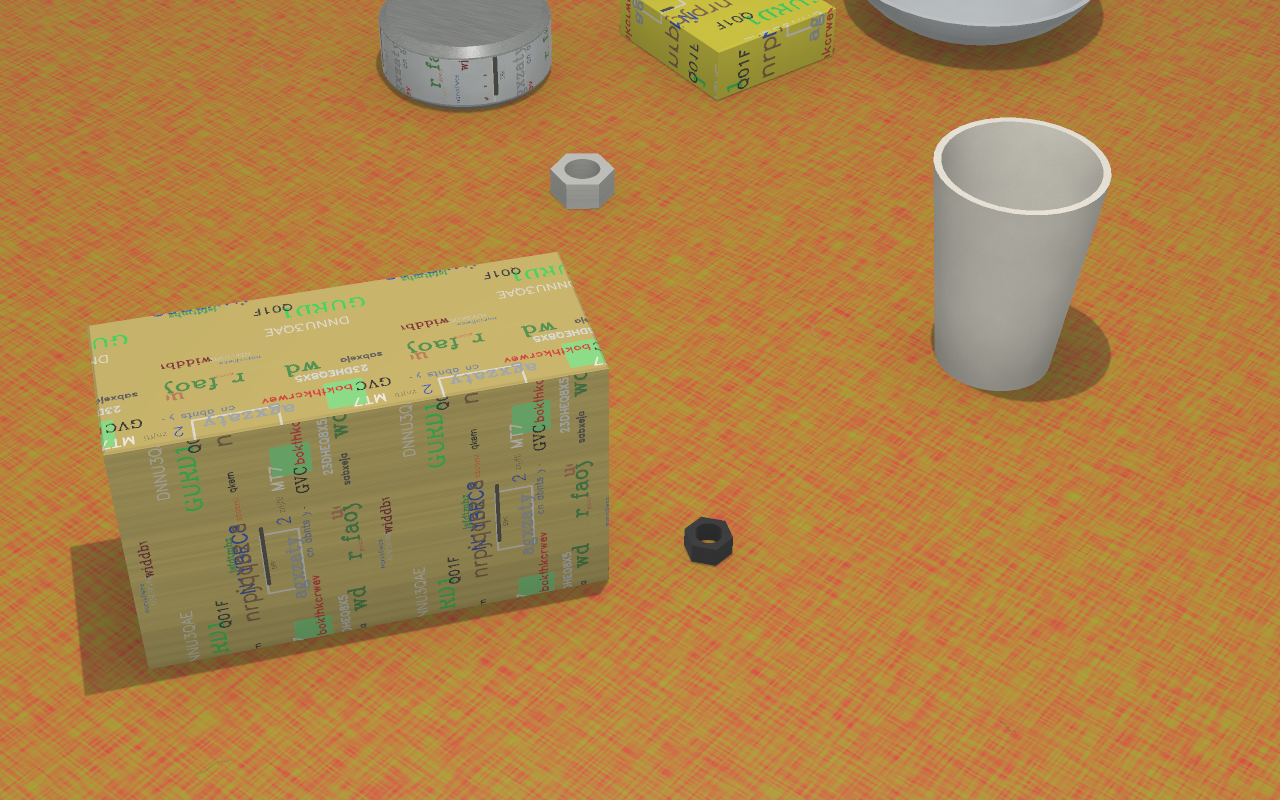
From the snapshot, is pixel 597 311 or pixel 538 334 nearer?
pixel 538 334

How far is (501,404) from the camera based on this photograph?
0.671 m

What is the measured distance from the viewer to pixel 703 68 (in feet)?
3.259

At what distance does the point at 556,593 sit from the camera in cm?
73.4

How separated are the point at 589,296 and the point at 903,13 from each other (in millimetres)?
253

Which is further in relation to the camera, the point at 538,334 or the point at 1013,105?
the point at 1013,105

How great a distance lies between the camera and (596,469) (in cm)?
70.2

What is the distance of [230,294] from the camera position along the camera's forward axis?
870mm

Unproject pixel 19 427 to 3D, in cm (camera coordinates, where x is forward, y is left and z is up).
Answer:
(80.2, 24.7, -1.1)

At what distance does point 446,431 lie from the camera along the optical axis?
67.2 cm

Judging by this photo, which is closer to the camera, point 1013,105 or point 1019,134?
point 1019,134

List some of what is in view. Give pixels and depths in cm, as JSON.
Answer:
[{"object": "box", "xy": [354, 454], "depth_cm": 66.7}]

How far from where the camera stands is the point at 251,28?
104.6 centimetres

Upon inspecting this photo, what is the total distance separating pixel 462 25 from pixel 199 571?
15.32 inches

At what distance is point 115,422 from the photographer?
0.650 metres

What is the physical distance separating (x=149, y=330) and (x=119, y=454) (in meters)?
0.062

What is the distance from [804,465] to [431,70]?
0.307 m

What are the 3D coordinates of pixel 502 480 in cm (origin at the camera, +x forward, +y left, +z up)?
(69.3, 4.7, -2.8)
